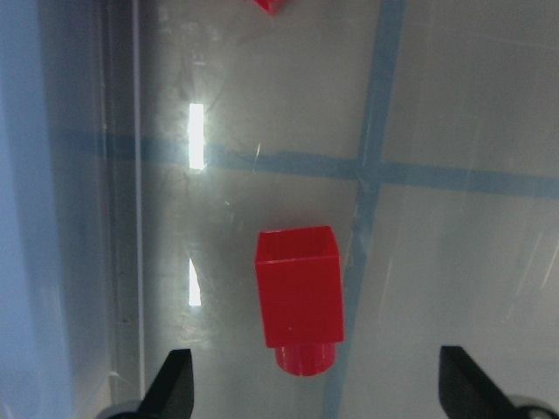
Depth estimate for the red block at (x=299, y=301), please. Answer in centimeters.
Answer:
14.7 centimeters
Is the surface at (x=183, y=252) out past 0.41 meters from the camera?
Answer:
No
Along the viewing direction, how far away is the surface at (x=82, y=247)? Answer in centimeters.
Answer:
16.2 centimeters
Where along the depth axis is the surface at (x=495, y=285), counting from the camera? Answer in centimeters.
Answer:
19.4 centimeters
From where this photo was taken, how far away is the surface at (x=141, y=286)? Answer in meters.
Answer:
0.188 meters
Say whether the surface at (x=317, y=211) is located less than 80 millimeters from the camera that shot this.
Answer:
No
